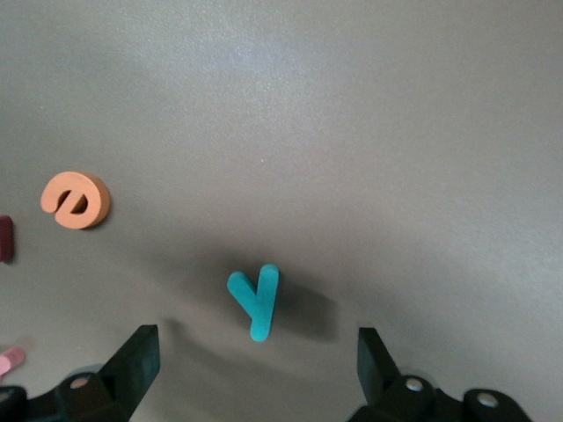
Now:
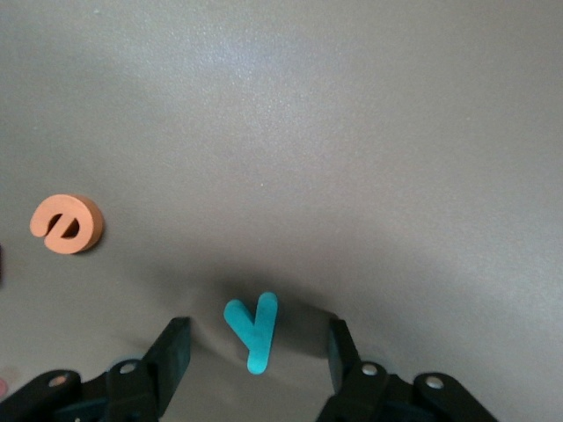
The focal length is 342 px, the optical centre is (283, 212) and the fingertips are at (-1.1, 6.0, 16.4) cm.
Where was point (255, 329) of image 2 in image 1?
[257, 299]
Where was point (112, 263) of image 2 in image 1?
[119, 238]
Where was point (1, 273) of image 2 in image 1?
[13, 248]
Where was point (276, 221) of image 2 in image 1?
[277, 196]
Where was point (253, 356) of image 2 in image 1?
[256, 325]
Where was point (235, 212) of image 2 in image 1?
[236, 187]
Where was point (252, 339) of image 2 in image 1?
[254, 309]
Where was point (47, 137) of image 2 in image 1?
[54, 116]
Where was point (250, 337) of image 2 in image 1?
[252, 306]
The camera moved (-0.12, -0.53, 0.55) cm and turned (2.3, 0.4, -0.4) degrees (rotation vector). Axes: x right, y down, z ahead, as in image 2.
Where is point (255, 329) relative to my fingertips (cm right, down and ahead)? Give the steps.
In image 1: (257, 299)
Lens distortion: small, but the point shifts too little to triangulate reliably
Depth: about 14.6 cm
Right of the camera = (x - centre x) * depth / focal length = (255 - 283) * 14.6 / 342 = -1.2 cm
Down from the camera = (y - centre y) * depth / focal length = (329 - 212) * 14.6 / 342 = 5.0 cm
Offset = (right, down, depth) - fingertips = (-1.2, 5.0, 14.6) - (-1.1, 6.0, 16.4) = (-0.1, -1.0, -1.8) cm
Would the fingertips close on that exact spot? maybe
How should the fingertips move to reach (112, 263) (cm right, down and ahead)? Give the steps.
In image 1: (119, 238)
Lens distortion: small, but the point shifts too little to triangulate reliably
Depth: about 15.2 cm
Right of the camera = (x - centre x) * depth / focal length = (112 - 283) * 15.2 / 342 = -7.6 cm
Down from the camera = (y - centre y) * depth / focal length = (263 - 212) * 15.2 / 342 = 2.3 cm
Offset = (right, down, depth) - fingertips = (-7.6, 2.3, 15.2) - (-1.1, 6.0, 16.4) = (-6.5, -3.7, -1.2) cm
Would the fingertips close on that exact spot? no
